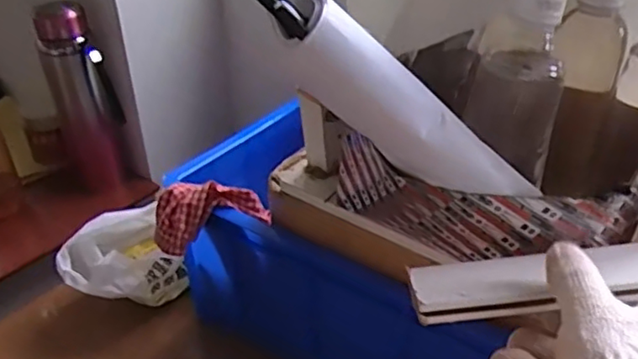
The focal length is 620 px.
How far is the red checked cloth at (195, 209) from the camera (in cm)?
64.4
